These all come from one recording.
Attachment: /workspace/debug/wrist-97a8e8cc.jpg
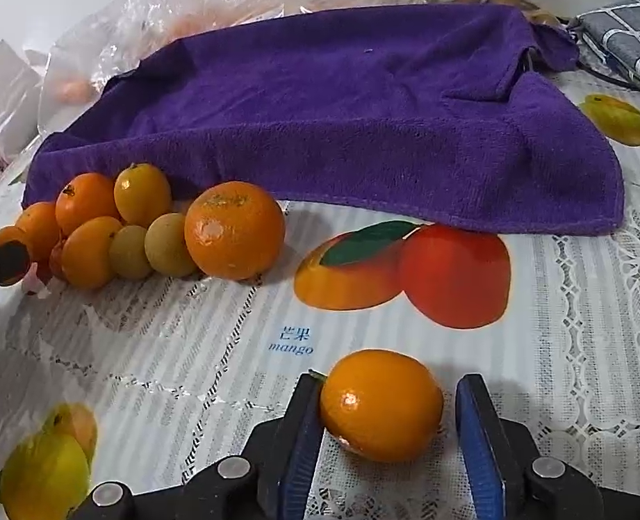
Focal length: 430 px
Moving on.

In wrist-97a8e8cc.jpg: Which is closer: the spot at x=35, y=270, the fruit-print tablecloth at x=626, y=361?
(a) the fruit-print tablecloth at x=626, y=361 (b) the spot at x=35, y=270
a

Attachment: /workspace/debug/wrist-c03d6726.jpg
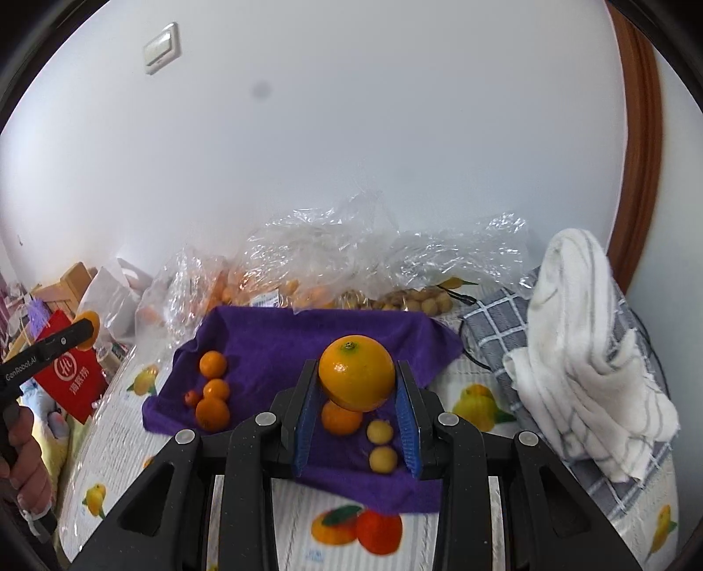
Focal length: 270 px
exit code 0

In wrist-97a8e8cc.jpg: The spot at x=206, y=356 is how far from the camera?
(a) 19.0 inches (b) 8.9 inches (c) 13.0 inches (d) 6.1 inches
d

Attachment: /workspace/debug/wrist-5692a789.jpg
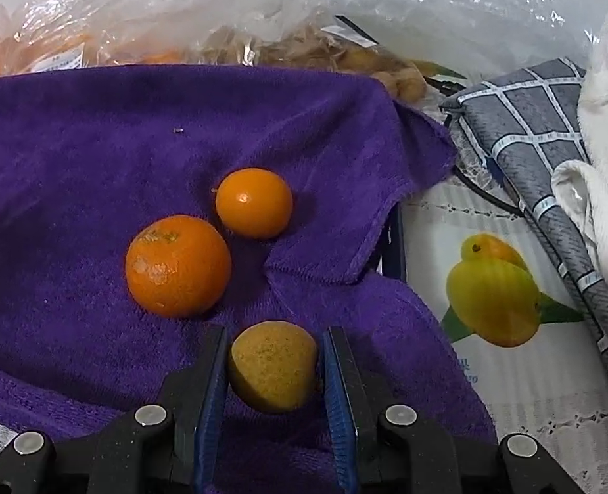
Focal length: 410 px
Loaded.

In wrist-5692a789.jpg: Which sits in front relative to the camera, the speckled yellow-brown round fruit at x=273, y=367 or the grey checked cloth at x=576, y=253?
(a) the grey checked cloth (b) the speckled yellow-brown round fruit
b

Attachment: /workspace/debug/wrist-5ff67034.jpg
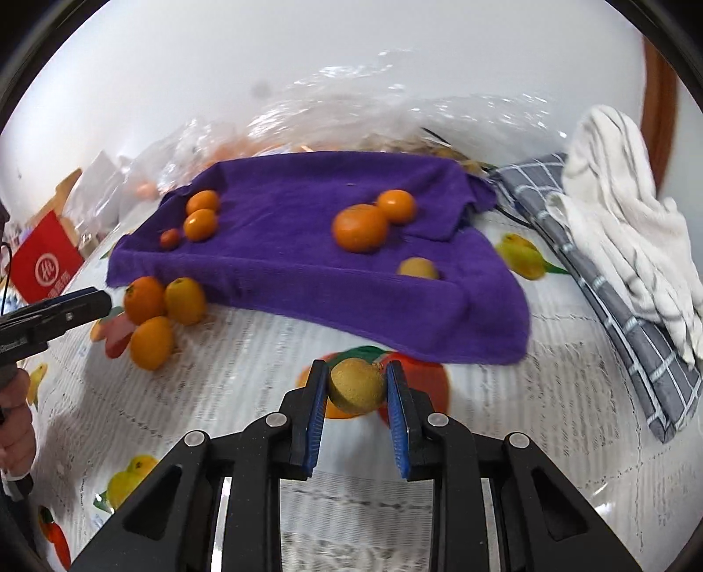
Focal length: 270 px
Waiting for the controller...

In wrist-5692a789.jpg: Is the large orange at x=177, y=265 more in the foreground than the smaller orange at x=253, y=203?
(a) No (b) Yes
b

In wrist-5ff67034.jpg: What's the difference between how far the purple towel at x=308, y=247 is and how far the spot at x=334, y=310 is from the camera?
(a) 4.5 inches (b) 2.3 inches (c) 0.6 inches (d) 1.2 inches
b

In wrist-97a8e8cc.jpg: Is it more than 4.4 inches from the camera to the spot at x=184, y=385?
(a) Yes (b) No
a

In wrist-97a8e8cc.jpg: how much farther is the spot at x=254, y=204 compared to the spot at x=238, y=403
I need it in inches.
1.0 inches

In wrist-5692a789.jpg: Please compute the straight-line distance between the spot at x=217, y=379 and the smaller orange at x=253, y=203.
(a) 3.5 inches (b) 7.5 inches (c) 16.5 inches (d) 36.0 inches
a

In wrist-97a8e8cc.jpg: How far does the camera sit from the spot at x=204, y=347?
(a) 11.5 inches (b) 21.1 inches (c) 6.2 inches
c

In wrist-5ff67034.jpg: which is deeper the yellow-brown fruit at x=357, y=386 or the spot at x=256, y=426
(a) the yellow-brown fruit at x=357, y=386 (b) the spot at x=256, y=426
a

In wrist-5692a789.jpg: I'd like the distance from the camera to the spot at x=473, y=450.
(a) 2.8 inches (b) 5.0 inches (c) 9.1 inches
a

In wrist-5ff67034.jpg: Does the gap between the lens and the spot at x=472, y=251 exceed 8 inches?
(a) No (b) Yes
a

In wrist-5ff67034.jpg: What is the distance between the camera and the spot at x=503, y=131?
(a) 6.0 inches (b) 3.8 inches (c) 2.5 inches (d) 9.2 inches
d

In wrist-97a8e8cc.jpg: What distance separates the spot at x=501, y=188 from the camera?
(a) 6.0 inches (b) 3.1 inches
a

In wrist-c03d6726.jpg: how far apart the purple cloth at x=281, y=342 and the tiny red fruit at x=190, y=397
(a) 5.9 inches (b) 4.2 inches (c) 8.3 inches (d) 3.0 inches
a

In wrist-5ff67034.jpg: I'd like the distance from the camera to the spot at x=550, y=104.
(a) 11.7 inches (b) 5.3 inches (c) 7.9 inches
c

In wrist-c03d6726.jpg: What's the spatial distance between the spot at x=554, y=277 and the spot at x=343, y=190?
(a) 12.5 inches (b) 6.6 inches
a

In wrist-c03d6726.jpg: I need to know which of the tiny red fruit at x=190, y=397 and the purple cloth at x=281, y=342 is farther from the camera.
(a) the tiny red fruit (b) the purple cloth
b

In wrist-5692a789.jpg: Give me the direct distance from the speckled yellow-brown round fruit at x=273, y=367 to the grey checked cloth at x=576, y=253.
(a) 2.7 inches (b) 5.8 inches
b

